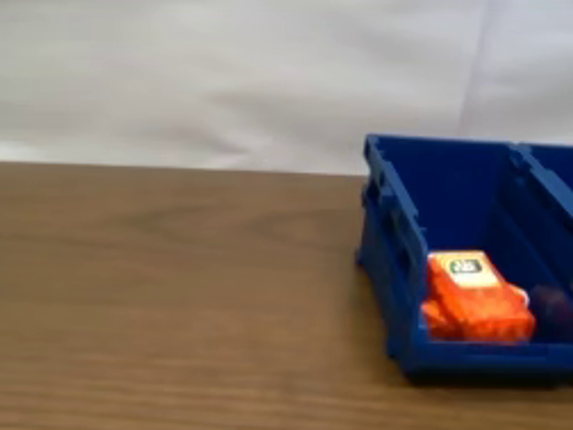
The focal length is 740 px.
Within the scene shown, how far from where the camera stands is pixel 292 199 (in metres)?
0.584

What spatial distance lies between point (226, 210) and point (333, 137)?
10.8cm

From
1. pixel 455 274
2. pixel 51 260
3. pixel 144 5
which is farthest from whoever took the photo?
pixel 144 5

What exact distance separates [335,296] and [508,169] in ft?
0.437

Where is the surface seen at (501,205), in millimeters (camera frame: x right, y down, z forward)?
(134, -4, 479)

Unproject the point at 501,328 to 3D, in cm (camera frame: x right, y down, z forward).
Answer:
(10.7, 5.8, 37.7)

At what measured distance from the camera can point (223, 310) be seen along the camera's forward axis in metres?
0.437

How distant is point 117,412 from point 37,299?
113 mm

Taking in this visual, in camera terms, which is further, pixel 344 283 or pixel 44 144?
pixel 44 144

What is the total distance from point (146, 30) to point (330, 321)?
0.262 m

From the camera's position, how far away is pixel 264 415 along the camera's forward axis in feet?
1.175

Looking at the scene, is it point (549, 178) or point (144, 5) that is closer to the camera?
point (549, 178)

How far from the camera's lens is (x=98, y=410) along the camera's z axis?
1.144ft

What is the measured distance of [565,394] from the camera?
15.52 inches

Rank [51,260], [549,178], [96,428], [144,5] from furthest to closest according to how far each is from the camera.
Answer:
[144,5]
[51,260]
[549,178]
[96,428]

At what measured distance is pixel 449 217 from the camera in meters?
0.495

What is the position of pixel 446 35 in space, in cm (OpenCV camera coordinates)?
(11.6, -13.0, 57.0)

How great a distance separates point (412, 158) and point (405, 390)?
15.7 cm

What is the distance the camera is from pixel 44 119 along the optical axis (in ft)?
1.886

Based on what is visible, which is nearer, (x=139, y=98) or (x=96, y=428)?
(x=96, y=428)

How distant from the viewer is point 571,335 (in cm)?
38.0

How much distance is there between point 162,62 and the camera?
56.1cm

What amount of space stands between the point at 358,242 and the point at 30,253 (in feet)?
0.742
